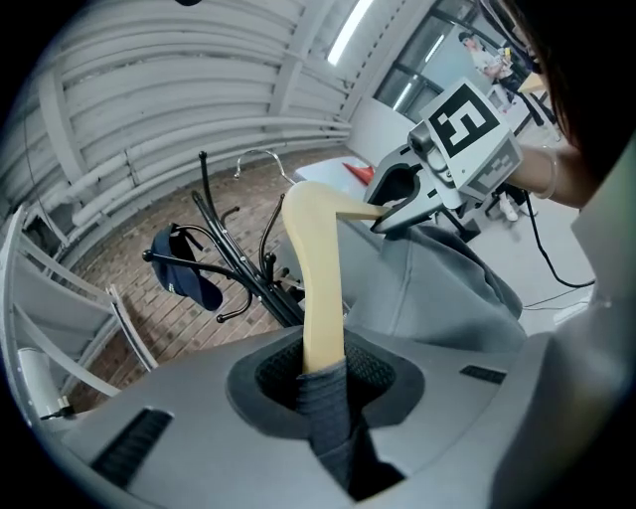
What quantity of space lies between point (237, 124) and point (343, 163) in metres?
1.08

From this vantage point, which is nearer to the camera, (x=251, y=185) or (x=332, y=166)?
(x=332, y=166)

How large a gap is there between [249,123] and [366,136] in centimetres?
252.0

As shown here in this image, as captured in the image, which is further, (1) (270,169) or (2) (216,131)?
(1) (270,169)

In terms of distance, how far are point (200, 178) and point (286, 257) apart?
3.681 ft

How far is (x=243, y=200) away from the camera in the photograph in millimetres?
1071

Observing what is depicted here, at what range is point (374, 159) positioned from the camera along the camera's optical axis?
2764 mm

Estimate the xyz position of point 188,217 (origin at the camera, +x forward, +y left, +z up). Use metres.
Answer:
(0.818, 0.897, 0.244)

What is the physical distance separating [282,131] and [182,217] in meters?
1.39

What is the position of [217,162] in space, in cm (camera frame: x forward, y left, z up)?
(102.8, 88.3, 78.1)

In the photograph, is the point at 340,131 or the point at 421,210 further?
the point at 340,131

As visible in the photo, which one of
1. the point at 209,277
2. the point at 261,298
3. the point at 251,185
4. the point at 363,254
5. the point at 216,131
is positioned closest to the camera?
the point at 261,298

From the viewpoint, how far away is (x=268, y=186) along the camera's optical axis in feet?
4.14

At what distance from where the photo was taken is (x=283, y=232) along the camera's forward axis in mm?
1052

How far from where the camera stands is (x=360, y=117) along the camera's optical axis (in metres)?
2.34

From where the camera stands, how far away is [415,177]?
0.477 feet

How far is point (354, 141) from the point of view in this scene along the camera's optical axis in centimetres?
272.3

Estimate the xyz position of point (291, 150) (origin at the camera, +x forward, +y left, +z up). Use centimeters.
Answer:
(178.3, 37.8, 138.8)

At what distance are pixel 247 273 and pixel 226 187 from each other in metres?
1.14

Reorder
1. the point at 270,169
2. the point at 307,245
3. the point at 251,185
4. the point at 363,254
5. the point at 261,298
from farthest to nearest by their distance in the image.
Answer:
the point at 270,169 > the point at 251,185 > the point at 363,254 > the point at 261,298 > the point at 307,245

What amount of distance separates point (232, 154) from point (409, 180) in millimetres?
1469

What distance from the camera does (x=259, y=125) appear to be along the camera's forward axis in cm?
109.1

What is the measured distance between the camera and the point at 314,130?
181.2 centimetres
